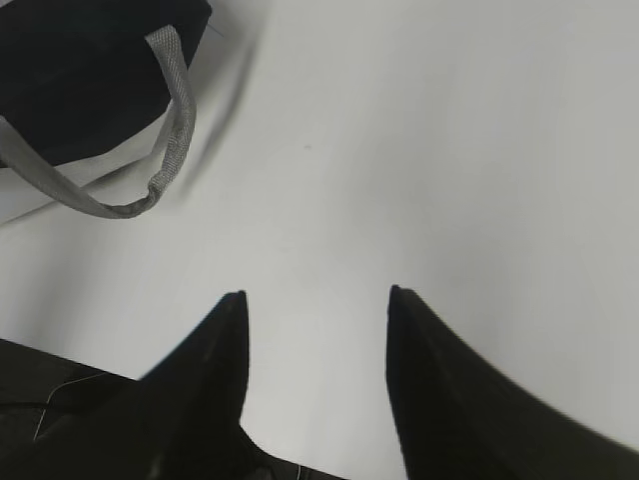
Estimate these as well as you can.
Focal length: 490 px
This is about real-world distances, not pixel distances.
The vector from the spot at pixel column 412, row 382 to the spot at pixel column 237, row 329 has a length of 3.7 centimeters.
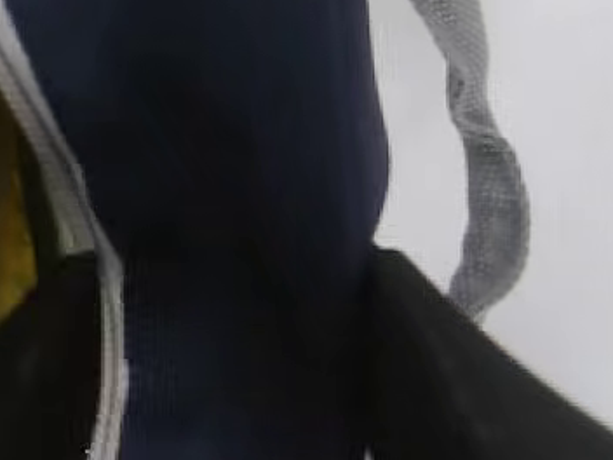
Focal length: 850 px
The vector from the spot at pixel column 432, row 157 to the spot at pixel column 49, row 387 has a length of 25.9 centimeters.
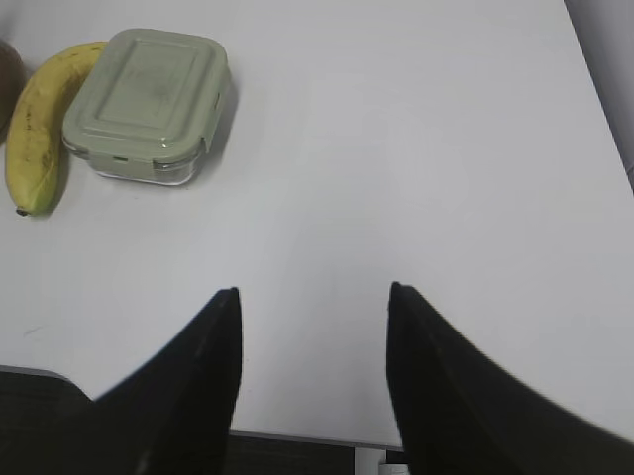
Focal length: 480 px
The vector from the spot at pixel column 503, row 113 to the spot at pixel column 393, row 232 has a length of 19.7 centimeters.
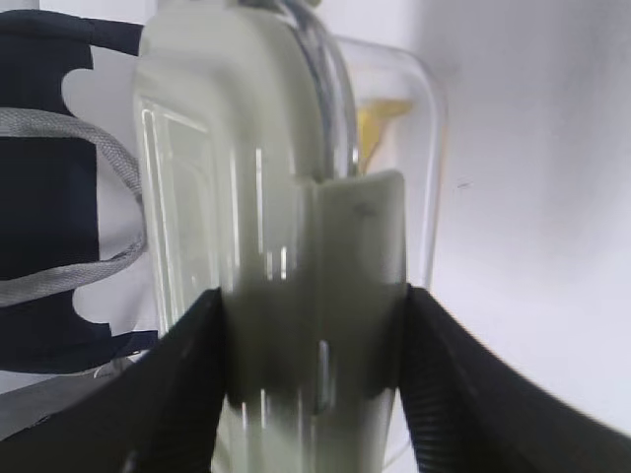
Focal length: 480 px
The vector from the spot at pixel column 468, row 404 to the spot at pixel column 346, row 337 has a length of 3.2 centimeters.
